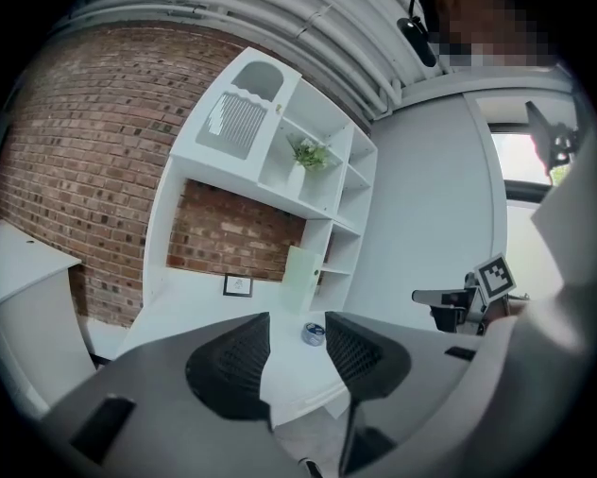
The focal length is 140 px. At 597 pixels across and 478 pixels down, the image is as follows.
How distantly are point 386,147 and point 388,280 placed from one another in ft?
4.16

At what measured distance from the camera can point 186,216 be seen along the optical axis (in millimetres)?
619

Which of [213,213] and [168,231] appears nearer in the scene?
[168,231]

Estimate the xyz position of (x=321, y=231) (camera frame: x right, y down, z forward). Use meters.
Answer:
(0.124, -0.038, 0.758)

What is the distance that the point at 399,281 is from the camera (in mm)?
909

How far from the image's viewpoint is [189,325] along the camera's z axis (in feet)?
1.19

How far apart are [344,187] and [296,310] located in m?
0.90

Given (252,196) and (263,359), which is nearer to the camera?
(263,359)

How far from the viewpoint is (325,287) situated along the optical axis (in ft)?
3.33

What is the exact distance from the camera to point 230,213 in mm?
737

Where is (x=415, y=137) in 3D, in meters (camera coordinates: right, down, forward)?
(1.059, -0.927, 0.922)

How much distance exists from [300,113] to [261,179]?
515 millimetres

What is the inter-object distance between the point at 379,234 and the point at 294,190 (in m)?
0.88

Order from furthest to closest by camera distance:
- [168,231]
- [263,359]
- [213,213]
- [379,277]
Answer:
[379,277]
[213,213]
[168,231]
[263,359]

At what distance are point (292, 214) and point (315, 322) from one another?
662mm

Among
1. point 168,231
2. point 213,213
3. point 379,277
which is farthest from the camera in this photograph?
point 379,277

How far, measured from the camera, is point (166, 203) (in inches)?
15.53

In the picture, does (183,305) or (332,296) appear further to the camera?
(332,296)

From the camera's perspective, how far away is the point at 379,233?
1.12 metres

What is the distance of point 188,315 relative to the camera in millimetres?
405

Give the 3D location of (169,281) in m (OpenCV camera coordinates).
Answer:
(-0.625, 0.203, 0.538)

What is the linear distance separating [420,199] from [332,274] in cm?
88.5

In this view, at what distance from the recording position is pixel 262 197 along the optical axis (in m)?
0.66
